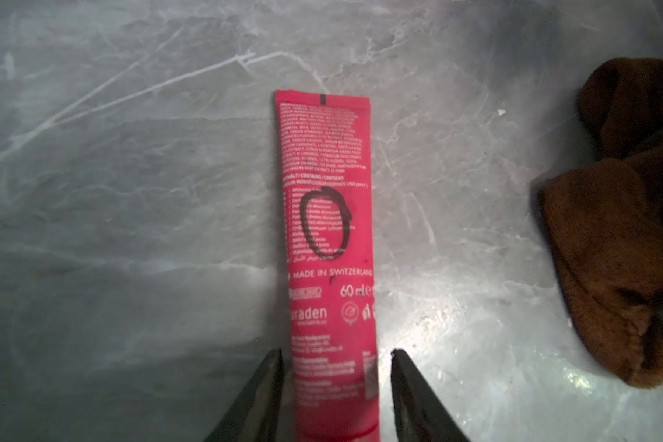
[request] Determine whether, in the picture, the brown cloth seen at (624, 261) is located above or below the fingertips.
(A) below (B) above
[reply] B
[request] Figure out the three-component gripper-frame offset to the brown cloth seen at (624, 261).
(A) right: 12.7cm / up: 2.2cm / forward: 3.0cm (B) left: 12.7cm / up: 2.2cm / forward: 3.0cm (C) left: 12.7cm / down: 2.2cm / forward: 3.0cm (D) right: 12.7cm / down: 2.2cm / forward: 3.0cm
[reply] A
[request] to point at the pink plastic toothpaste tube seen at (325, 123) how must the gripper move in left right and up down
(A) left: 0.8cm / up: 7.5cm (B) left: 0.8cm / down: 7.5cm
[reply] A
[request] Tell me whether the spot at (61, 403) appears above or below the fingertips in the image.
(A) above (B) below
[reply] B
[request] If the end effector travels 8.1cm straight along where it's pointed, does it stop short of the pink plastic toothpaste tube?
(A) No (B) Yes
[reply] A
